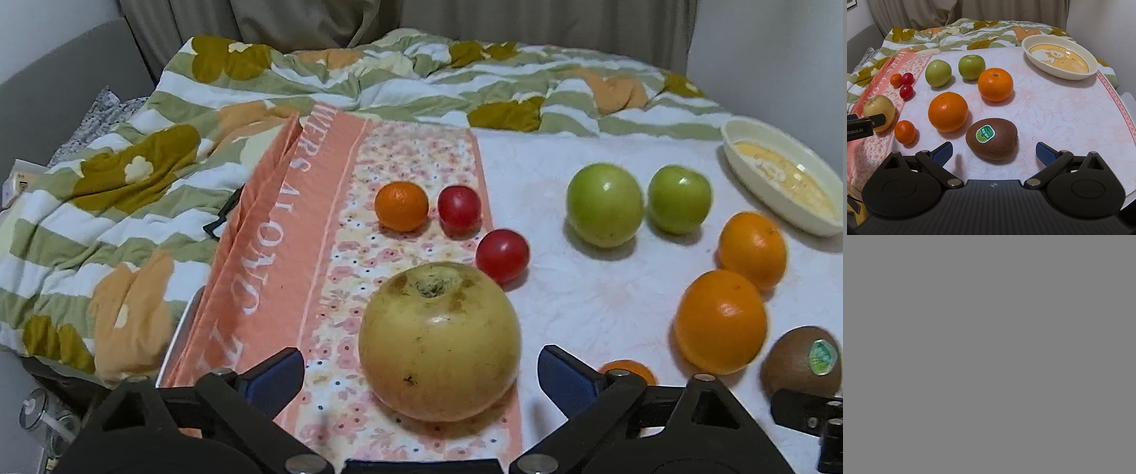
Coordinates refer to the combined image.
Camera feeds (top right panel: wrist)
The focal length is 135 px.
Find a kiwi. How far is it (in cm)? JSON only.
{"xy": [991, 139], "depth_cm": 13.9}
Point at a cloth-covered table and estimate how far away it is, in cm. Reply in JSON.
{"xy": [1055, 112], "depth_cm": 20.1}
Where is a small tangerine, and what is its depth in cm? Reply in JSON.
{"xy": [905, 132], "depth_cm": 16.4}
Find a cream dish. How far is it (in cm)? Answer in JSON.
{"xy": [1060, 72], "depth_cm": 22.1}
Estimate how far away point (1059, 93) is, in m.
0.227
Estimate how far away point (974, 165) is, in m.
0.159
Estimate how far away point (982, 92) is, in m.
0.206
